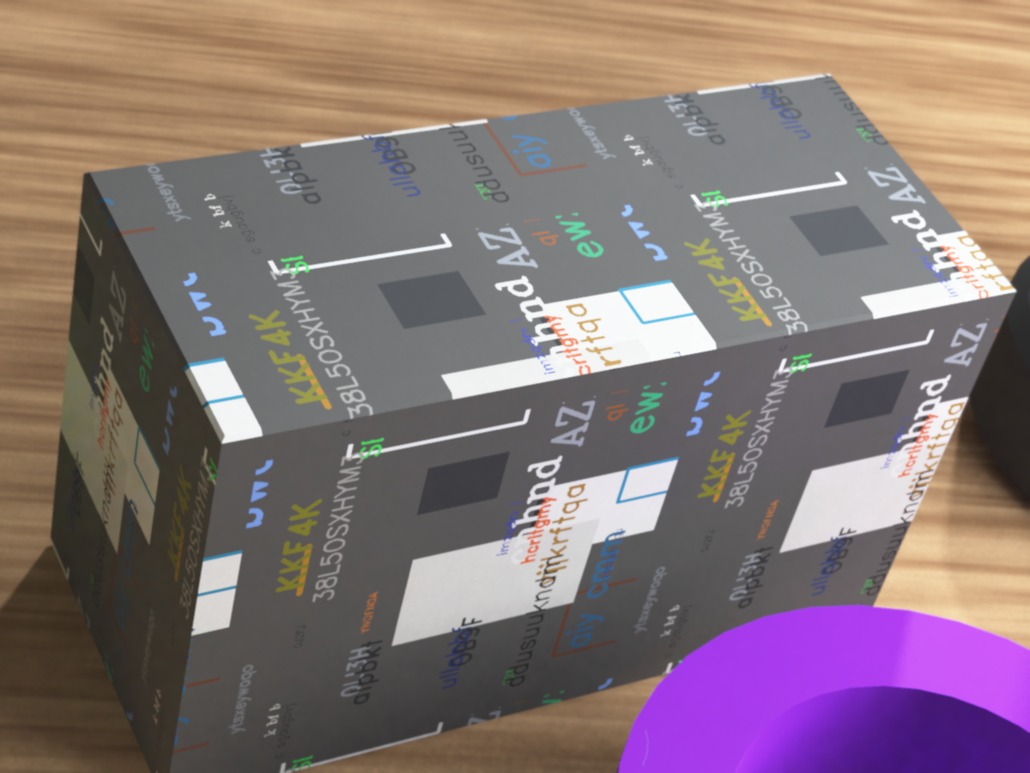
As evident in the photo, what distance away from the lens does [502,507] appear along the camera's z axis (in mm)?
419

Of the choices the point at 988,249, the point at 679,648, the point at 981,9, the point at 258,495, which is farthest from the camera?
the point at 981,9

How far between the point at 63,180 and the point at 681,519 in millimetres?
199

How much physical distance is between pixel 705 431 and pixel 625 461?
0.017 meters

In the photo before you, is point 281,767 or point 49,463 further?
point 49,463

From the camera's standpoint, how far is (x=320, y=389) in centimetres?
38.5

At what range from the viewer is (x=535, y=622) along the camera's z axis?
0.450 meters

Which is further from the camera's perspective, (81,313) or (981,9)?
(981,9)

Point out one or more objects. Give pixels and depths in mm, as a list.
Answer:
- box (495,410): 398 mm

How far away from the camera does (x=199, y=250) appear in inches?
15.92

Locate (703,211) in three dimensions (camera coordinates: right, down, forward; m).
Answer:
(0.036, -0.033, 0.441)

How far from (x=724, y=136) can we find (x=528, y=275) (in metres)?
0.066

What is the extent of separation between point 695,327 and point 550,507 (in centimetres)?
4.3

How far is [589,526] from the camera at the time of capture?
17.14 inches

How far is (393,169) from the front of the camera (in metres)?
0.432

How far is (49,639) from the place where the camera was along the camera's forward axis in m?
0.461

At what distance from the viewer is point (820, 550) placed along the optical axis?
18.84 inches

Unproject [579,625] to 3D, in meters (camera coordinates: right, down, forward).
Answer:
(0.013, 0.047, 0.458)
